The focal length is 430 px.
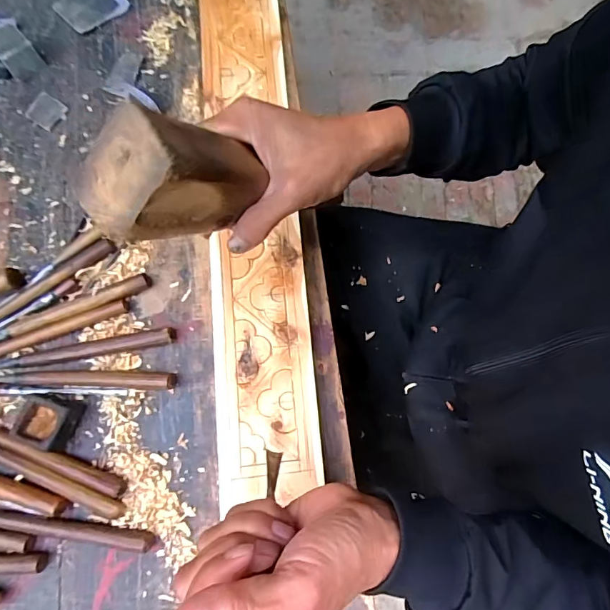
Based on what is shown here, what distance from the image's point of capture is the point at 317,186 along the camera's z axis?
30.1cm

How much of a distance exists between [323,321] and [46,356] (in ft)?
0.974

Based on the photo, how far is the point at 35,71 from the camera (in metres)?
0.603

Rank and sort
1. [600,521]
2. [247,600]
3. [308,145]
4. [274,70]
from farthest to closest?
[274,70] > [308,145] > [600,521] > [247,600]

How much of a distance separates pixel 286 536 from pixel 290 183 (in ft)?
0.736

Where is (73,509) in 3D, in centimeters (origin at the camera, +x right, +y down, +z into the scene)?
(-22.7, 20.6, 45.3)

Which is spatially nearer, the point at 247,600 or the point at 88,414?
the point at 247,600

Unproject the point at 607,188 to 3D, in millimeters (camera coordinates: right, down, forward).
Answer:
(190, -73, 246)

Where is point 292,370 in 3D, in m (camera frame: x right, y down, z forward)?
(-0.009, 0.067, 0.432)

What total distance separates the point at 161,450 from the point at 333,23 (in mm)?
1190

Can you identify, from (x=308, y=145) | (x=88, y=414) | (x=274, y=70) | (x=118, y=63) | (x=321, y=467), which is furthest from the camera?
(x=118, y=63)

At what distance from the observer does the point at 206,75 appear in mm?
554

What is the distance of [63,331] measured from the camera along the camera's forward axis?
0.497 m

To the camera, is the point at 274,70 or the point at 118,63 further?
the point at 118,63

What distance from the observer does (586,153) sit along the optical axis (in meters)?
0.272

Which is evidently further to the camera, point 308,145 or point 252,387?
point 252,387

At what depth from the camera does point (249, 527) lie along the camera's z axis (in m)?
0.257

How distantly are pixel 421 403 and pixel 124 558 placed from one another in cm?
33.6

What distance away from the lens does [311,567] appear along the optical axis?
214 millimetres

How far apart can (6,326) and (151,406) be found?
18.2cm

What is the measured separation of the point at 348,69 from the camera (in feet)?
3.563

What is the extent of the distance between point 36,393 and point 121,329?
0.336 feet

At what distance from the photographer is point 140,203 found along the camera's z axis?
23.1 cm
